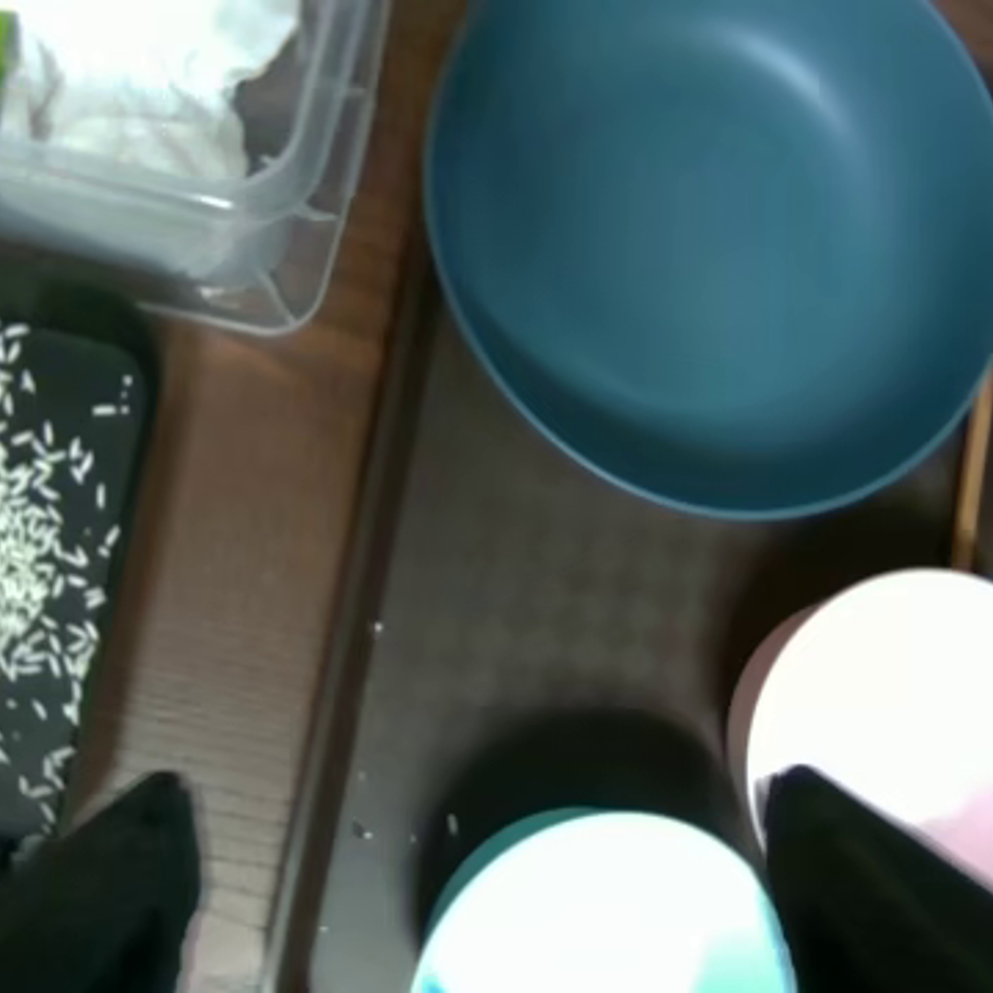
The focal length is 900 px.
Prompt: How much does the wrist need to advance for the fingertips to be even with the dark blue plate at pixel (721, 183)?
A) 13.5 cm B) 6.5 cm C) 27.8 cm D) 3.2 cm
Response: C)

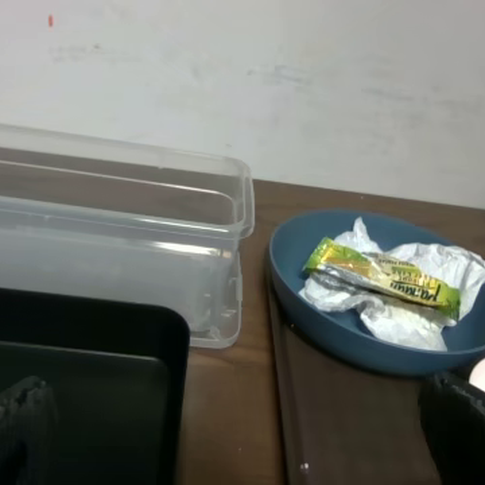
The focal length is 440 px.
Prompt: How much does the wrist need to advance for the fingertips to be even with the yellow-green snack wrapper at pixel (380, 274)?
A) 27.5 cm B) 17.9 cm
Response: A)

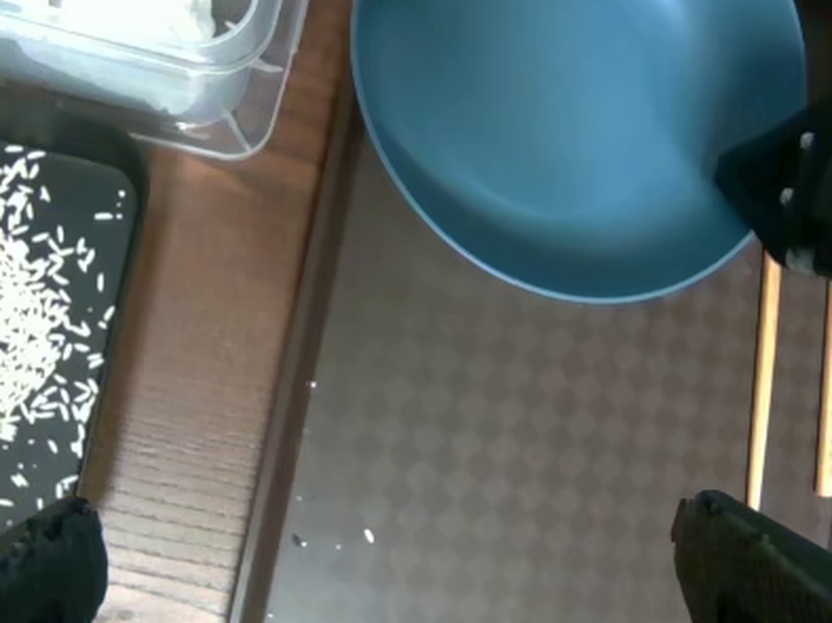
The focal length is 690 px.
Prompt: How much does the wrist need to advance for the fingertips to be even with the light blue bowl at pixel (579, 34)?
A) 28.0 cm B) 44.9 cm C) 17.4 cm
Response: A)

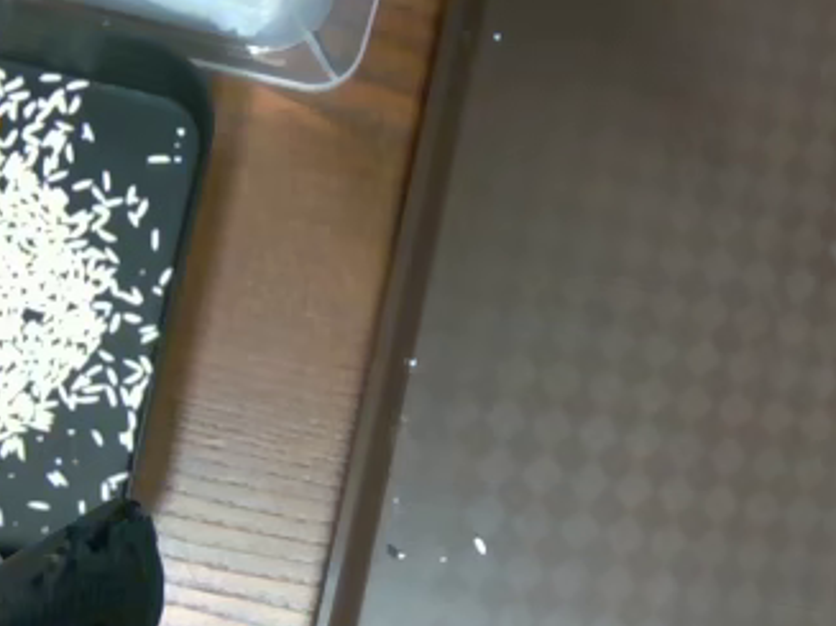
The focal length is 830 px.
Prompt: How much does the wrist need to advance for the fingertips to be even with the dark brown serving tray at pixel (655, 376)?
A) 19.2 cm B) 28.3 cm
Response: A)

